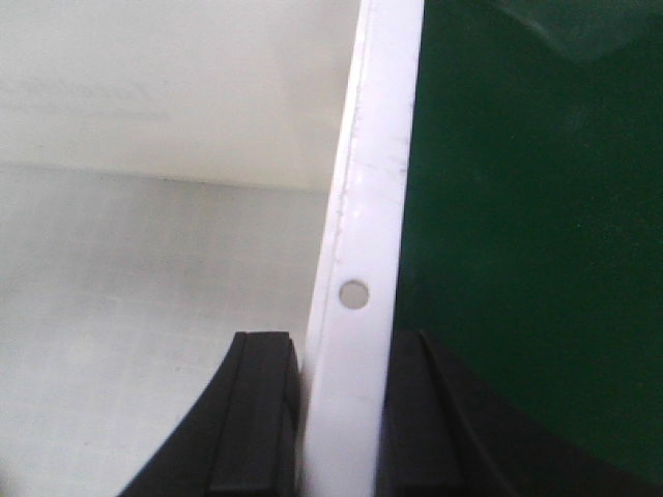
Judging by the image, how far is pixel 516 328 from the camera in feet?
1.203

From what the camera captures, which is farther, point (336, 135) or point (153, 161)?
point (153, 161)

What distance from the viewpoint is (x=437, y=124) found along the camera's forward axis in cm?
43.8

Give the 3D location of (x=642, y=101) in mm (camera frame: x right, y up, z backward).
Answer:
(259, 113, -439)

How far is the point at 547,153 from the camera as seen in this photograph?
1.388ft

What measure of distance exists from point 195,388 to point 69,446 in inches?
3.12

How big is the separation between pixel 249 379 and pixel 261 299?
22.6 centimetres

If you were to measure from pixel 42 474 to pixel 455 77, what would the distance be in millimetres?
428

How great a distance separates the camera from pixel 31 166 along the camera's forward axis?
390mm

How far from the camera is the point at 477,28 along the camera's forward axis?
47.9 cm

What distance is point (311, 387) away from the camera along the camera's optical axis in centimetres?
10.3

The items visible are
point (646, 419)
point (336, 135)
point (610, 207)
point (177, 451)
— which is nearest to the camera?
point (177, 451)

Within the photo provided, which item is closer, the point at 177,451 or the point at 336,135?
the point at 177,451

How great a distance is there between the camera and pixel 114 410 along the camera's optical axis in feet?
0.969

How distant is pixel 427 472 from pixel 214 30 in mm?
184

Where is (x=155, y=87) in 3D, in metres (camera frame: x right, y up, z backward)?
(-0.084, 0.070, -0.244)

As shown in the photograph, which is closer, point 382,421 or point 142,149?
point 382,421

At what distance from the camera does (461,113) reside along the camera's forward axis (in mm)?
442

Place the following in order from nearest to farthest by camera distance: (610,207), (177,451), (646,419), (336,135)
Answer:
1. (177,451)
2. (336,135)
3. (646,419)
4. (610,207)

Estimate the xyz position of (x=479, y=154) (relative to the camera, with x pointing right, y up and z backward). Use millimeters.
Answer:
(118, 67, -423)

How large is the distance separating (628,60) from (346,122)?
44.3cm

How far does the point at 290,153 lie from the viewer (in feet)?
1.024

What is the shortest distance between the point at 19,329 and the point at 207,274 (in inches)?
5.13
